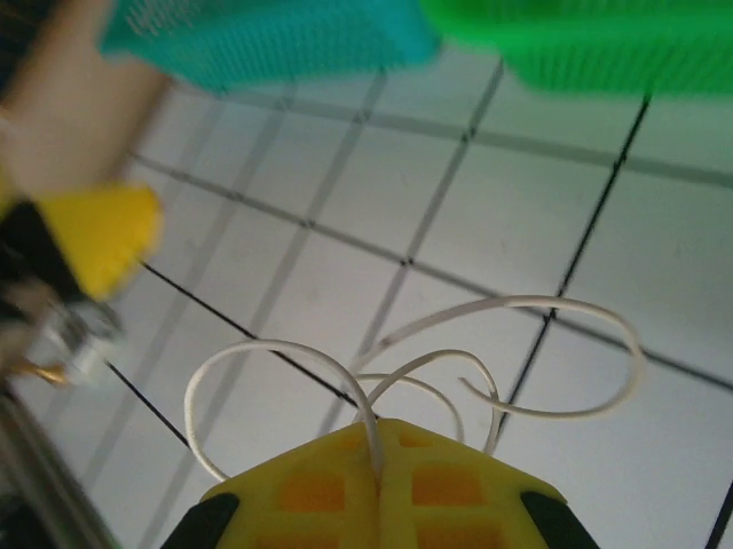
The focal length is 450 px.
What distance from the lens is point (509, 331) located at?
26.3cm

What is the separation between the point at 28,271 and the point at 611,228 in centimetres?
31.0

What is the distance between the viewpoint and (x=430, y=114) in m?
0.339

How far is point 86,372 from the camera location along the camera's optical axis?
431 millimetres

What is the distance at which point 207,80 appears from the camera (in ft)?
1.516

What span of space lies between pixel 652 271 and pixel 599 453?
0.098 metres

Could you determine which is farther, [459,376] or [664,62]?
[459,376]

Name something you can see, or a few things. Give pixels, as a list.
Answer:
- thin white cable [538, 307]

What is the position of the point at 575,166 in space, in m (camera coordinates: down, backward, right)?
(-0.069, -0.273, 0.127)

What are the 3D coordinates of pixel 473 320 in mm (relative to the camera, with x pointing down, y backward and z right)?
(25, -276, 65)

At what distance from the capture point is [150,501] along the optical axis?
14.15 inches

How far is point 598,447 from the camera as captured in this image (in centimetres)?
22.4

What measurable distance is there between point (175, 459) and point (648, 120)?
40.8 centimetres

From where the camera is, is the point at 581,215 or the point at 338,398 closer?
the point at 581,215

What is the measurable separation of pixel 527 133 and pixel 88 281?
27.3cm

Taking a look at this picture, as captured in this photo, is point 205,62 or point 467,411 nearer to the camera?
point 467,411

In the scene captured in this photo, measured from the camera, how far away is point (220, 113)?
18.77 inches

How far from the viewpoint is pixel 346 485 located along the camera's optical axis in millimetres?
67
